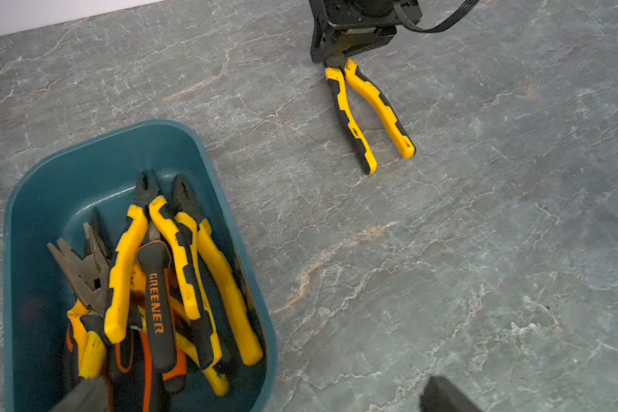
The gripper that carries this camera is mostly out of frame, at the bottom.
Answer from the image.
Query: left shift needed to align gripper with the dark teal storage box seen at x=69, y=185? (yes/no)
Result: yes
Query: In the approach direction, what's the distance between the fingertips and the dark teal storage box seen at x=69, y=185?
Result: about 236 mm
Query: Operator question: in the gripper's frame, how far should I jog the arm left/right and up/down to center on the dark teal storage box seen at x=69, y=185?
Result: left by 170 mm; down by 58 mm
